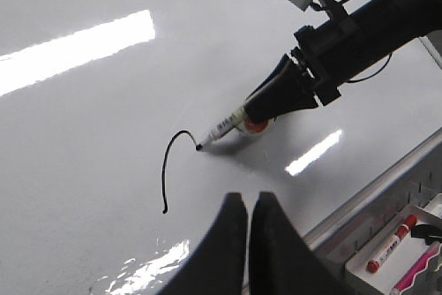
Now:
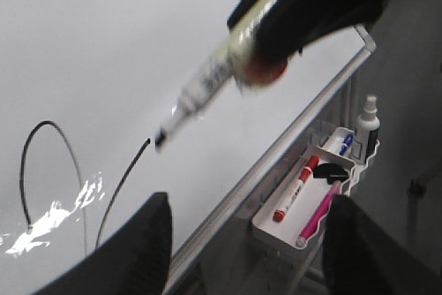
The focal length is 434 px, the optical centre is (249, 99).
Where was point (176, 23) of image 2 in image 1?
hidden
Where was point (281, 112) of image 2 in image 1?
[378, 158]
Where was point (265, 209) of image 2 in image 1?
[359, 258]
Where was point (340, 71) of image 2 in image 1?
[439, 130]
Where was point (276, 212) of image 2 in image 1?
[370, 262]
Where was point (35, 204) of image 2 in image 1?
[169, 194]
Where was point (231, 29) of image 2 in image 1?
moved
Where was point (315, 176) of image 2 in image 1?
[413, 235]
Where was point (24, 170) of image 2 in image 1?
[164, 167]
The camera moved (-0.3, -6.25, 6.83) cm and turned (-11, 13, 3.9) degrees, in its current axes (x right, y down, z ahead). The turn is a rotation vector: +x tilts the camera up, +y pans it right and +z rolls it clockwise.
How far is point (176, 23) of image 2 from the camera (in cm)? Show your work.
In image 1: hidden, so can't triangulate
Depth ~ 50.2 cm
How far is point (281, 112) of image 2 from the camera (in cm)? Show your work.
In image 1: (378, 158)
Lens distortion: small
Without the rotation = (378, 158) rotated by (11, -13, -3.9) degrees = (276, 68)
Disparity in y = 68 - 112 = -44 px
Pixels from centre = 68 - 99 = -31 px
Depth = (focal length * move down - pixels from centre * move ahead) / disparity = (434 * (-6.25) - (-31) * 6.83) / (-44) = (-2712.5 - (-211.73)) / (-44) = -2500.77 / (-44) = 56.8 cm
